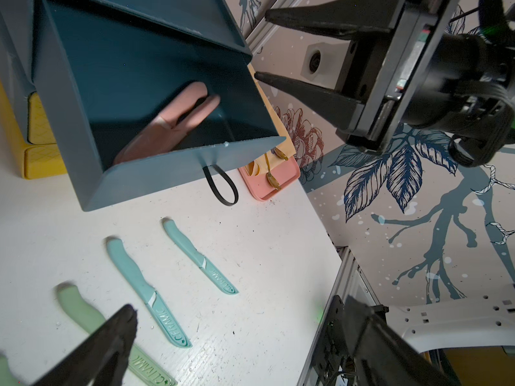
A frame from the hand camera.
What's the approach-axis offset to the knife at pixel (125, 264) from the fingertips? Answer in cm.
about 14.4 centimetres
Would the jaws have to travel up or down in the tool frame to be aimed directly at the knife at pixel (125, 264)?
down
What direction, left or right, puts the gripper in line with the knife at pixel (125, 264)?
left
